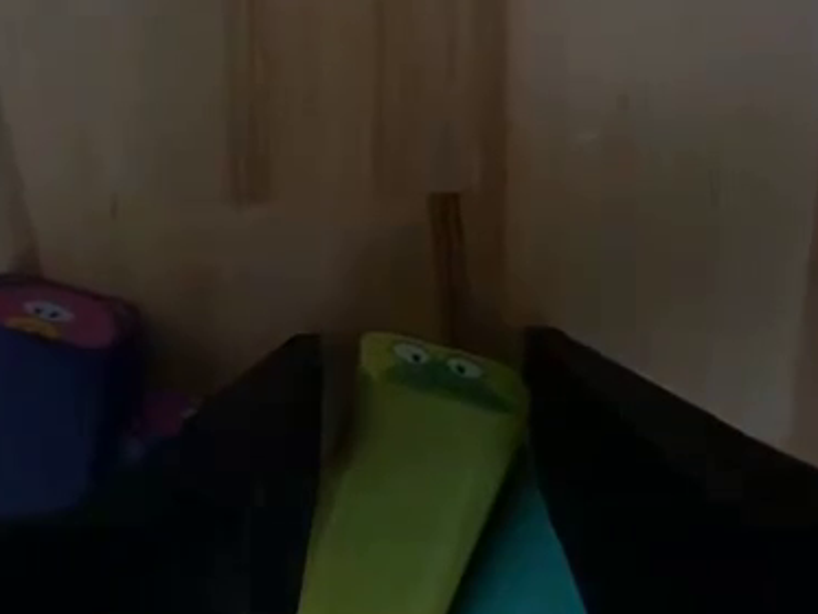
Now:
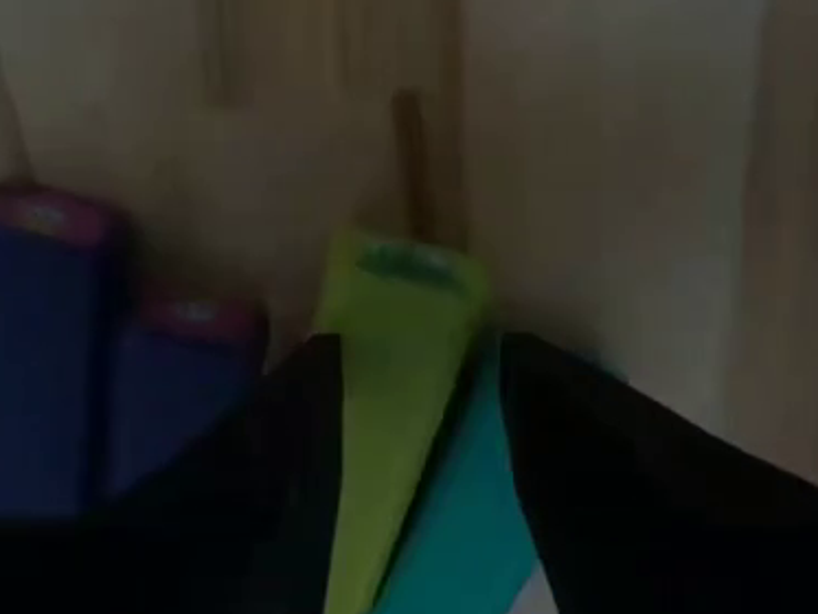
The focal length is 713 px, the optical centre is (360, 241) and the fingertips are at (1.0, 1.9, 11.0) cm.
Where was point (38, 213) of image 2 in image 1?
[43, 311]
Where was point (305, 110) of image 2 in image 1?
[335, 210]
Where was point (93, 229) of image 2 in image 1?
[102, 331]
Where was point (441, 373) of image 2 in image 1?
[483, 476]
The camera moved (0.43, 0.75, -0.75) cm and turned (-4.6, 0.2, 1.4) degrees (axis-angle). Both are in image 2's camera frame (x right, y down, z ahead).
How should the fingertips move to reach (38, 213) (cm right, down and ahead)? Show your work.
Match in image 1: (43, 311)
Lens distortion: small
Corrected for the turn = (43, 311) rotated by (4.6, -0.2, -1.4) degrees = (43, 261)
Parallax in y = 261 - 213 = 48 px
Pixels from centre = 261 - 241 = 20 px
Depth = (focal length * move down - pixels from centre * move ahead) / parallax = (713 * 0.75 - 20 * (-0.75)) / 48 = (534.75 - (-15)) / 48 = 549.75 / 48 = 11.5 cm
Right of the camera = (x - centre x) * depth / focal length = (38 - 360) * 11.5 / 713 = -5.2 cm
Down from the camera = (y - centre y) * depth / focal length = (213 - 241) * 11.5 / 713 = -0.5 cm
Offset = (right, down, depth) - fingertips = (-5.2, -0.5, 11.5) - (1.0, 1.9, 11.0) = (-6.2, -2.4, 0.5) cm
Is that point where the fingertips would close? no
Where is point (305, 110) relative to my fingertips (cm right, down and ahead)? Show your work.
Match in image 1: (335, 210)
Lens distortion: small
Corrected for the turn = (335, 210) rotated by (4.6, -0.2, -1.4) degrees = (331, 153)
Parallax in y = 153 - 110 = 43 px
Pixels from centre = 153 - 241 = -88 px
Depth = (focal length * move down - pixels from centre * move ahead) / parallax = (713 * 0.75 - (-88) * (-0.75)) / 43 = (534.75 - 66) / 43 = 468.75 / 43 = 10.9 cm
Right of the camera = (x - centre x) * depth / focal length = (305 - 360) * 10.9 / 713 = -0.8 cm
Down from the camera = (y - centre y) * depth / focal length = (110 - 241) * 10.9 / 713 = -2.0 cm
Offset = (right, down, depth) - fingertips = (-0.8, -2.0, 10.9) - (1.0, 1.9, 11.0) = (-1.8, -3.9, -0.1) cm
Is that point where the fingertips would close? no
